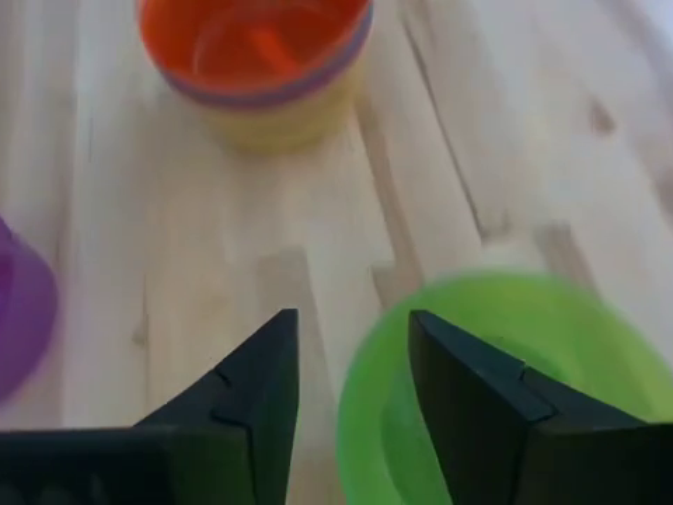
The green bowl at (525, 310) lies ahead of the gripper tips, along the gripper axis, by 9 centimetres.
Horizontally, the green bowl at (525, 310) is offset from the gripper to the right.
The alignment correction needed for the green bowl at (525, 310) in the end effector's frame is 8 centimetres right and 4 centimetres down.
